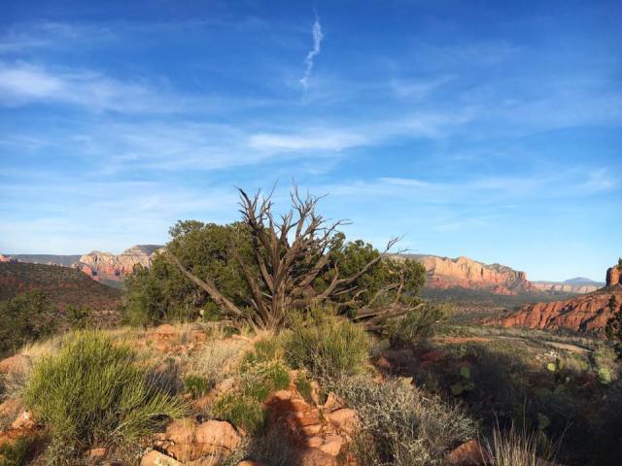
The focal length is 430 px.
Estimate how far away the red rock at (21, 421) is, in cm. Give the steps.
Edges: (11, 423), (36, 423)
True span: about 27.6 cm
Apparent span = 36 - 11 = 25 px
Distance = focal length * true span / apparent span = 430 * 27.6 / 25 = 474.7 cm
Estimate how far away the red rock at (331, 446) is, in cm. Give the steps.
Edges: (336, 436), (327, 454)
True span: about 24.3 cm
Apparent span = sqrt((336 - 327)^2 + (454 - 436)^2) = 20 px
Distance = focal length * true span / apparent span = 430 * 24.3 / 20 = 522.5 cm
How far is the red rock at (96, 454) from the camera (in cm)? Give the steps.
Edges: (88, 454), (107, 452)
True span: about 19.2 cm
Apparent span = sqrt((107 - 88)^2 + (454 - 452)^2) = 19 px
Distance = focal length * true span / apparent span = 430 * 19.2 / 19 = 434.5 cm
